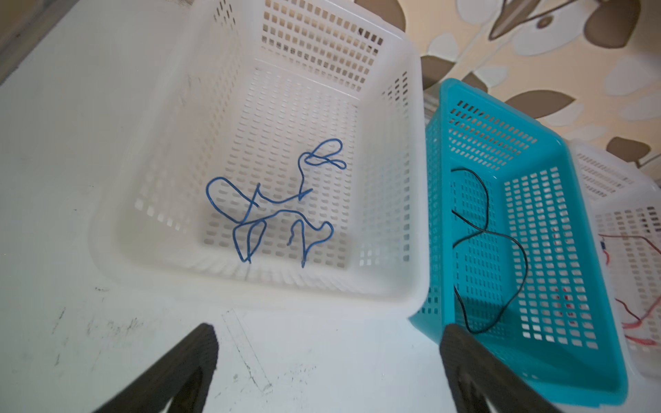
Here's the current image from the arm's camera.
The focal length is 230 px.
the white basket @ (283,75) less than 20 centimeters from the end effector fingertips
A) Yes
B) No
B)

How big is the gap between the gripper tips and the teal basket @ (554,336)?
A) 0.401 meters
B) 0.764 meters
A)

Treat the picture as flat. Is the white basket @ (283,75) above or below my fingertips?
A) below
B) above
B)

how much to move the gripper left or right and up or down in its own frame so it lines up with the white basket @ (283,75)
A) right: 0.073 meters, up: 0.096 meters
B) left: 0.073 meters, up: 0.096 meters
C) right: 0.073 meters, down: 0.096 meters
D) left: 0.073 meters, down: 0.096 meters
B)

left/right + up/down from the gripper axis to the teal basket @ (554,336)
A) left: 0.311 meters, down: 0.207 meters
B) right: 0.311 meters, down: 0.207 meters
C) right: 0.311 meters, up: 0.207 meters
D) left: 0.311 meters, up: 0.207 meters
B)

